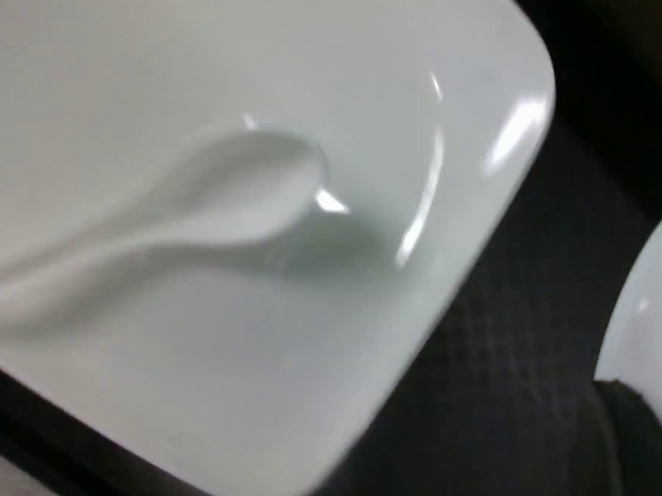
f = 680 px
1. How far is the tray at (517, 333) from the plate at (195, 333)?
approximately 15.2 cm
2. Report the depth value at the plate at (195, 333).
approximately 28.4 cm
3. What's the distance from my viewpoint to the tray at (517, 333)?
approximately 32.5 cm
